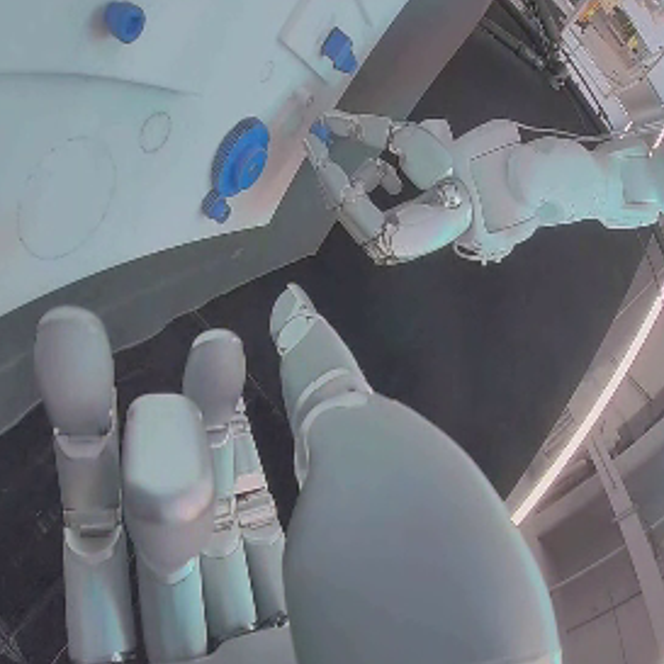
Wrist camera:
<question>What's the z-distance of the spot at pixel (71, 222) from the camera? Measure in centimetres. Answer in JSON.</question>
<answer>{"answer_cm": 15.8}</answer>
<question>need distance the spot at pixel (164, 134) to the spot at pixel (215, 88)
Measure in centimetres. Answer in JSON.</question>
<answer>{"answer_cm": 4.4}</answer>
<question>Tell me how far into the scene the spot at pixel (215, 88) sits, measured from the camera. Measure in centimetres. Answer in JSON.</question>
<answer>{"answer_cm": 20.3}</answer>
<question>the depth at the spot at pixel (402, 385)? Measure in centimetres. Answer in JSON.</question>
<answer>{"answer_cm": 101.6}</answer>
